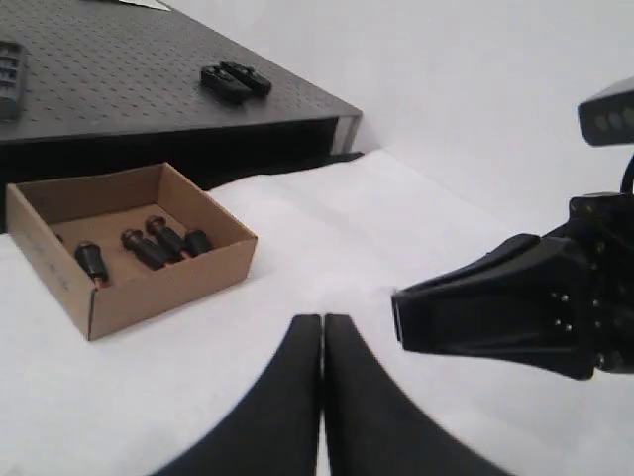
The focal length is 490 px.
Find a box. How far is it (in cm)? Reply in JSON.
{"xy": [168, 283], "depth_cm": 38.3}
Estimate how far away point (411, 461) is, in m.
0.062
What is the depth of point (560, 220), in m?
0.681
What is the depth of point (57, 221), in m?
0.452
